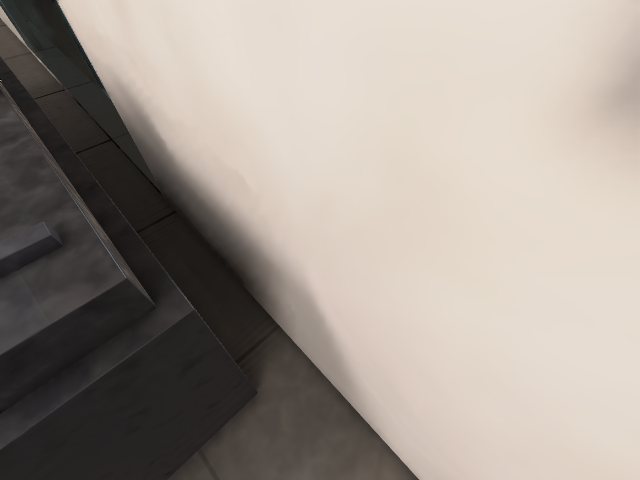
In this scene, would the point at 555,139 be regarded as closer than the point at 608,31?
No

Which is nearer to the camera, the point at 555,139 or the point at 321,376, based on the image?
the point at 555,139

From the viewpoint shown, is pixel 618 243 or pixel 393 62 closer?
pixel 618 243

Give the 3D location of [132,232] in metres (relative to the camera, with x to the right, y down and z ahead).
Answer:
(-0.253, -0.010, 0.402)

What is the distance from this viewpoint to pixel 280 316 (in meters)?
0.775

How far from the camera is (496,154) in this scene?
0.149m

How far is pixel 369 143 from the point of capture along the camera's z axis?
0.683ft

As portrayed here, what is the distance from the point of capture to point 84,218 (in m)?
0.325

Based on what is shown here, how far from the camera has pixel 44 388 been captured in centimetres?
28.8

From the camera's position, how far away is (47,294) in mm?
271

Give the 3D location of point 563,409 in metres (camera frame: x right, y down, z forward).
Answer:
(0.175, 0.122, 0.215)

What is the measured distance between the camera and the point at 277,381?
775 mm

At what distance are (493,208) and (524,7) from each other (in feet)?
0.299

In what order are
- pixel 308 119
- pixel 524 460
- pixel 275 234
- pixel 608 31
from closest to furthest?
pixel 608 31 → pixel 308 119 → pixel 524 460 → pixel 275 234

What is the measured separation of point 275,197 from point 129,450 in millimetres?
428

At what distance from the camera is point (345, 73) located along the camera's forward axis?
7.46 inches

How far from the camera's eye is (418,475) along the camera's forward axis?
0.644 metres

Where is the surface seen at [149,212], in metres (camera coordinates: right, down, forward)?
(-0.632, -0.102, 1.105)

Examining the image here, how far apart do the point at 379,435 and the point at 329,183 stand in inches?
26.98

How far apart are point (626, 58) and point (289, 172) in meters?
0.253

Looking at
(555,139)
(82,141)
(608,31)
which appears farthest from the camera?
(82,141)

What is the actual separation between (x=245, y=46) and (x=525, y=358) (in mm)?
325

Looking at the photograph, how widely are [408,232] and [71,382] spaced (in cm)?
34.9
